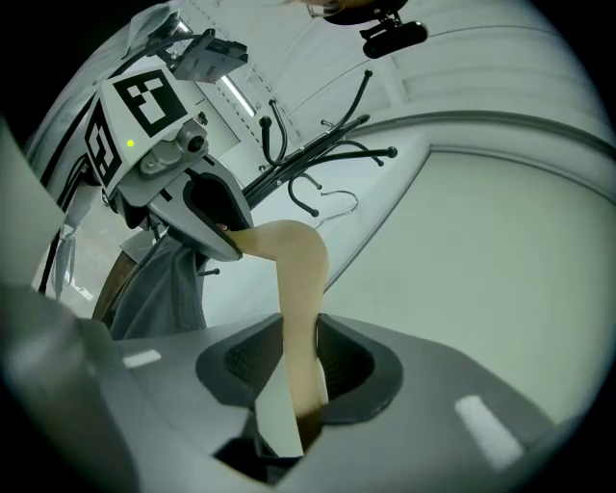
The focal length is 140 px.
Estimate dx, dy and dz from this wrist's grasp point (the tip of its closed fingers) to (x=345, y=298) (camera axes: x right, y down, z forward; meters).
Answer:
(0.142, 0.148, 0.389)

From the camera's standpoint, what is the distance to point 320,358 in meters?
0.10

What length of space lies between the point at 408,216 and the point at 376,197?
172 mm

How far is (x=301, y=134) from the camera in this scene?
7.111ft

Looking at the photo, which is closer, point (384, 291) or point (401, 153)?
point (384, 291)

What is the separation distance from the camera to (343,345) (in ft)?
0.25

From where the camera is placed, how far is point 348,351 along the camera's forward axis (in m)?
0.07

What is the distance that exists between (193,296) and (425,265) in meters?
0.59

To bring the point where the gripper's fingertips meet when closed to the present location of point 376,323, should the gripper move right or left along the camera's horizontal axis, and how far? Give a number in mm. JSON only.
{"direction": "right", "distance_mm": 218}

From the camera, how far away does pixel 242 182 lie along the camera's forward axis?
144.12 inches

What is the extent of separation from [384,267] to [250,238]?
49.8 cm

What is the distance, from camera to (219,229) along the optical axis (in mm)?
132

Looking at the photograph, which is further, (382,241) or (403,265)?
(382,241)

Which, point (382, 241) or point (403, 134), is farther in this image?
point (403, 134)

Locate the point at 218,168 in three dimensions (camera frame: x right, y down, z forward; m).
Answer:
(-0.100, -0.084, 0.137)

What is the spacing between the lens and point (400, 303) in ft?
1.26

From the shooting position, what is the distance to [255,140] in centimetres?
336.7

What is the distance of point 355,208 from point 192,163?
21.44 inches

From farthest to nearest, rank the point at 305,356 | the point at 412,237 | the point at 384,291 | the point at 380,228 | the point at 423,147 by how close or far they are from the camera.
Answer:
the point at 423,147, the point at 380,228, the point at 412,237, the point at 384,291, the point at 305,356

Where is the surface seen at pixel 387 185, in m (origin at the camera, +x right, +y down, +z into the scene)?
(0.381, -0.276, 0.615)

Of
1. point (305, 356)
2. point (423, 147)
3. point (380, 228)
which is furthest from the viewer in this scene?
point (423, 147)

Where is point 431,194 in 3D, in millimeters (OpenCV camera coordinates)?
(626, -249, 581)

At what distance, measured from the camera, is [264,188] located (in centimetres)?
29.8

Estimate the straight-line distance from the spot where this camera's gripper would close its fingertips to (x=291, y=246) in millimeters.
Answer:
54

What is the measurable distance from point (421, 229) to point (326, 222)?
394 mm

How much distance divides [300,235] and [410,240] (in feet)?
1.83

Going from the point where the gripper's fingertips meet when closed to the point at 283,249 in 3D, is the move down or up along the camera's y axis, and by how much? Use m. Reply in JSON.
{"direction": "up", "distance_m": 0.047}
